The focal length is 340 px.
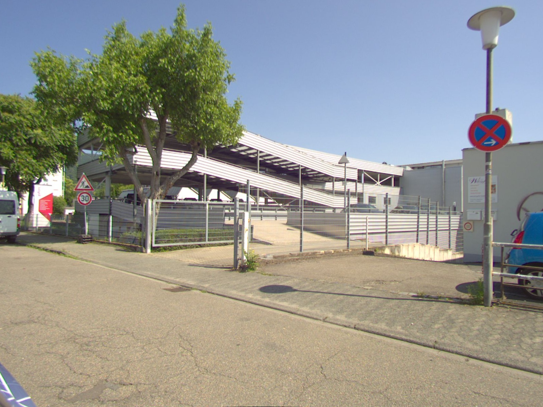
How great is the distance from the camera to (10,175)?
28.0 meters

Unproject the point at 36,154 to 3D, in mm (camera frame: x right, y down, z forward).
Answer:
(-21230, -4356, 30179)

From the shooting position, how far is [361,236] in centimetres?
1250

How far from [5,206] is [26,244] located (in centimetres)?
188

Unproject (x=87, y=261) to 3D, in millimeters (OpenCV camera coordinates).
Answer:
(-5722, 1761, 10426)

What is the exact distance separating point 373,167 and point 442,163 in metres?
18.3

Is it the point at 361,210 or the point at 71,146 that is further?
the point at 71,146

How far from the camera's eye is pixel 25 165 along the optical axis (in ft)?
91.8

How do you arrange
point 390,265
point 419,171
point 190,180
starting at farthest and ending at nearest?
point 419,171 → point 190,180 → point 390,265

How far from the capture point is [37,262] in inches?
391

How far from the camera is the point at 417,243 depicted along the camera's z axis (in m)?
15.3

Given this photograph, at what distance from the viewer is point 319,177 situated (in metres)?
35.6

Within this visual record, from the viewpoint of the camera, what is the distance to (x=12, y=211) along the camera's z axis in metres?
14.9

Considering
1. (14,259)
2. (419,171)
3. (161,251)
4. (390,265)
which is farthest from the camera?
(419,171)

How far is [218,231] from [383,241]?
272 inches

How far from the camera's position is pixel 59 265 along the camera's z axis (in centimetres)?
965

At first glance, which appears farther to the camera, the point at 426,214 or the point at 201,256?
the point at 426,214

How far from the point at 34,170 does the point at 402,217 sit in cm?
2985

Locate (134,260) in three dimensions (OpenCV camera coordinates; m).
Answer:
(-4.33, 1.77, 10.64)

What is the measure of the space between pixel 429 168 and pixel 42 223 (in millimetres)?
57681

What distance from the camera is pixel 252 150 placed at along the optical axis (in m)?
27.5

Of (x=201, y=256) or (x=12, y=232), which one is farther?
(x=12, y=232)

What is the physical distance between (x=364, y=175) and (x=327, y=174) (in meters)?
19.4
